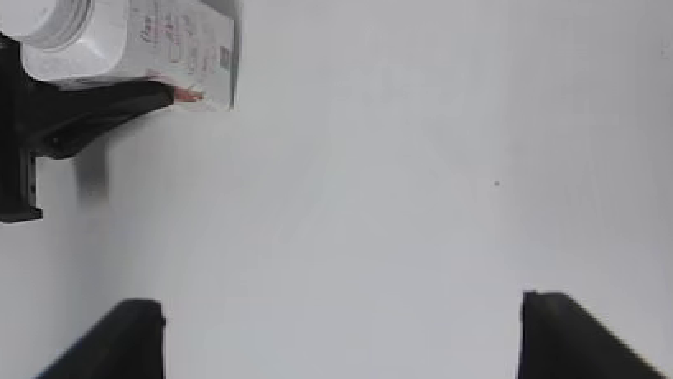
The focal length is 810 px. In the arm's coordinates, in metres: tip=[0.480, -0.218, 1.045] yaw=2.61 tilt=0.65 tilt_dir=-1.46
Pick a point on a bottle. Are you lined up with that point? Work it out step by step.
Bottle: at (132, 27)
Where the gripper would land if it went straight down: (575, 282)
Error right in the image ≈ -0.171 m
Error up in the image ≈ 0.114 m
Image right, in the arm's axes = (cos(yaw), sin(yaw)) = (cos(2.61), sin(2.61)) = (-0.862, 0.507)
Image up, in the arm's axes = (-sin(yaw), cos(yaw)) = (-0.507, -0.862)
Move = error right * image right + error up * image up = -0.171 * (-0.862, 0.507) + 0.114 * (-0.507, -0.862) = (0.090, -0.185) m
New position = tip + move = (0.480, -0.218) + (0.090, -0.185) = (0.570, -0.403) m
Distance to move = sqrt(0.090^2 + (-0.185)^2) = 0.206 m
Lined up (within 0.02 m)? 0.206 >= 0.02, so no
